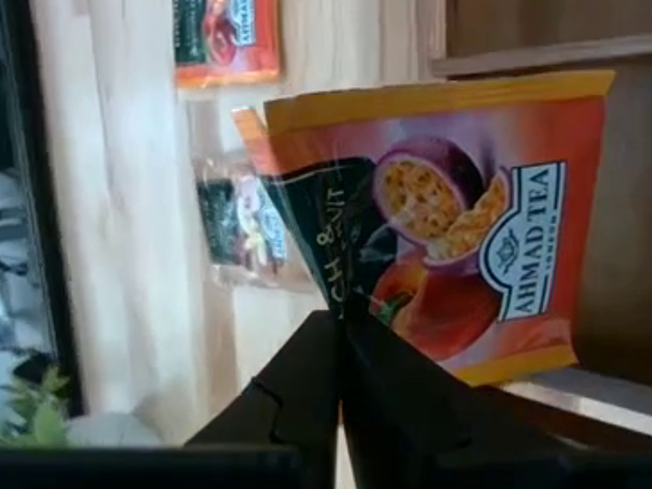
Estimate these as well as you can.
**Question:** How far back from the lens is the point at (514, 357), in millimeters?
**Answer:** Estimated at 124 mm.

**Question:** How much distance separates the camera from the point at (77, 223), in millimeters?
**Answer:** Approximately 432 mm.

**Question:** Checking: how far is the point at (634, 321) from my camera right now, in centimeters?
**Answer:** About 16.3 cm.

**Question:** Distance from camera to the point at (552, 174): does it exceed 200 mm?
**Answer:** no

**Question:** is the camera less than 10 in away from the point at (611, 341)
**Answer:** yes

